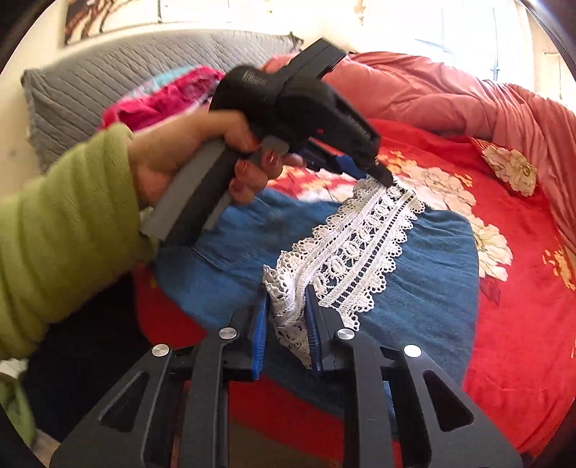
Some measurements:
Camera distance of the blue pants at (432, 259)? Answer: Measured from the camera, the blue pants at (432, 259) is 166mm away.
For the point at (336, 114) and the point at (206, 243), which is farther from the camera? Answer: Of the point at (336, 114) and the point at (206, 243), the camera is farther from the point at (206, 243).
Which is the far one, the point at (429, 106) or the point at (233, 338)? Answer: Between the point at (429, 106) and the point at (233, 338), the one lying at greater depth is the point at (429, 106).
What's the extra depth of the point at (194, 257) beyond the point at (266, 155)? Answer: The additional distance from the camera to the point at (194, 257), beyond the point at (266, 155), is 30mm.
